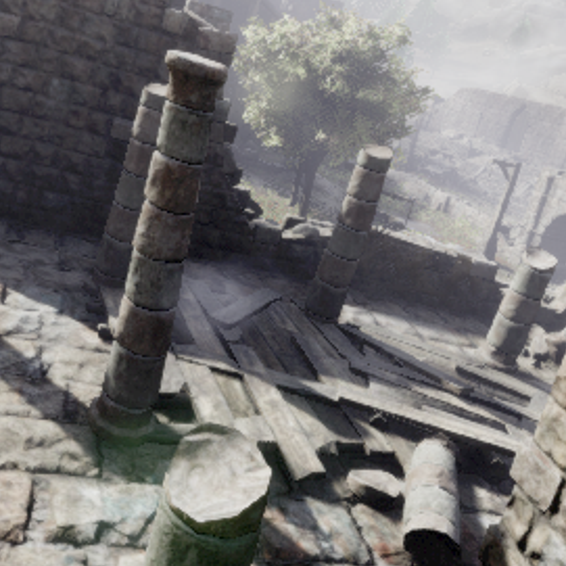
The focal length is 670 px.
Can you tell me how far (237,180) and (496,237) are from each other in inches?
858

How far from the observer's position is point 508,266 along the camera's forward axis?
32868 mm

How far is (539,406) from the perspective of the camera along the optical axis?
11195mm

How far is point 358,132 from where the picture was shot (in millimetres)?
22220

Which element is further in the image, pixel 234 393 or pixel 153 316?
pixel 234 393

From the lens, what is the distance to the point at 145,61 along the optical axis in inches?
455

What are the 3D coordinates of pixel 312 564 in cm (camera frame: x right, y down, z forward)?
(24, 247, 653)

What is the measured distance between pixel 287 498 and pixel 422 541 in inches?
53.7

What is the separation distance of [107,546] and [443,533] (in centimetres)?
307

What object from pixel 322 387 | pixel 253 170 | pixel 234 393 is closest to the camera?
pixel 234 393

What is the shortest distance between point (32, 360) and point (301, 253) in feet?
22.8

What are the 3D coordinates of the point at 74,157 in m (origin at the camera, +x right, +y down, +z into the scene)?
(-3.86, -2.33, 11.90)

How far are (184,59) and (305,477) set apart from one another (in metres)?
4.49

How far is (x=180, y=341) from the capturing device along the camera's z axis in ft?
30.7

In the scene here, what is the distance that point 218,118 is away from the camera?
12208 millimetres

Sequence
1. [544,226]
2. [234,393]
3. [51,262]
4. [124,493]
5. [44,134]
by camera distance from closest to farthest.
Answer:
1. [124,493]
2. [234,393]
3. [51,262]
4. [44,134]
5. [544,226]

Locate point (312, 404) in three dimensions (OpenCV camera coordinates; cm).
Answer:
(34, 147, 887)

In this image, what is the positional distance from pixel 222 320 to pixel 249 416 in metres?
2.12

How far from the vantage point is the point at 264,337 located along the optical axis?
1032 cm

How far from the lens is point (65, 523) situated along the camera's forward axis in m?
5.97

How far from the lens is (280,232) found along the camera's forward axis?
13.6 meters

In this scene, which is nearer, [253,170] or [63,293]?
[63,293]

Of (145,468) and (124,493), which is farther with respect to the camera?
(145,468)
